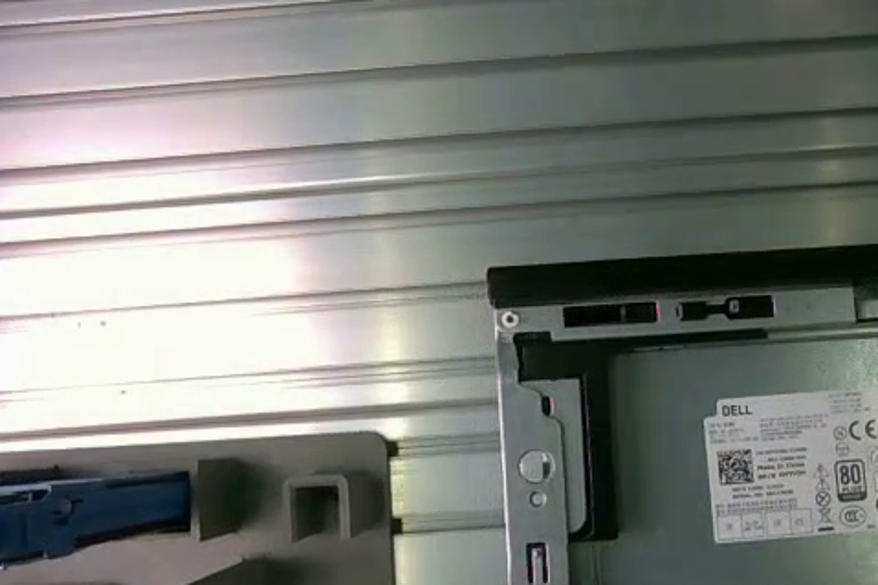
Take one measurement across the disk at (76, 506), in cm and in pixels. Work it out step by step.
True size ≈ 2.5 cm
Endpoints: (72, 479), (83, 548)
Size in pixels = sqrt((83 - 72)^2 + (548 - 479)^2) = 70 px
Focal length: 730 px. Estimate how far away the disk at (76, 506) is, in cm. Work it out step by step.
Depth = focal length * true size / size in pixels = 730 * 2.5 / 70 = 26.1 cm
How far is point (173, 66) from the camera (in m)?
0.39
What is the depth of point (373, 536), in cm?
36.8
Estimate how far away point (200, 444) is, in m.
0.37
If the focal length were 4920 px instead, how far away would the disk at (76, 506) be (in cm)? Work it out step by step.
Depth = focal length * true size / size in pixels = 4920 * 2.5 / 70 = 175.7 cm
